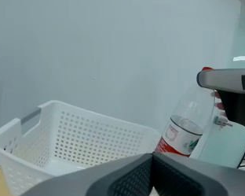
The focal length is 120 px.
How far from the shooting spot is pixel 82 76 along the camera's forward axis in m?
0.86

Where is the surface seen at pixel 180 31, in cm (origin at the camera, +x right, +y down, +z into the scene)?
(45.8, -55.9, 82.1)

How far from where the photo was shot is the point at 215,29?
32.11 inches

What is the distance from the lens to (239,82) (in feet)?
0.32

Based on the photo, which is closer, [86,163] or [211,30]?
[86,163]

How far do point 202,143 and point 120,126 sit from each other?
3.380 ft

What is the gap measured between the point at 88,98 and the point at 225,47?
53.65 inches

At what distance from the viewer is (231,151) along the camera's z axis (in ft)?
3.28

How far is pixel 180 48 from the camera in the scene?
0.84 m

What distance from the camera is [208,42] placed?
83.7 centimetres

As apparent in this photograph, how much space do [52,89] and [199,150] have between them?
55.63 inches

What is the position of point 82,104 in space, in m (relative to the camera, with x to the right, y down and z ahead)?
(-0.293, 0.052, 0.889)

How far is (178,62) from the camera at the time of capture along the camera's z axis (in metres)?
0.86

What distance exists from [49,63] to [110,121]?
75.0cm

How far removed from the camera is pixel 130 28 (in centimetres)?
81.3

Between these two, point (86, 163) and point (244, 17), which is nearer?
point (86, 163)
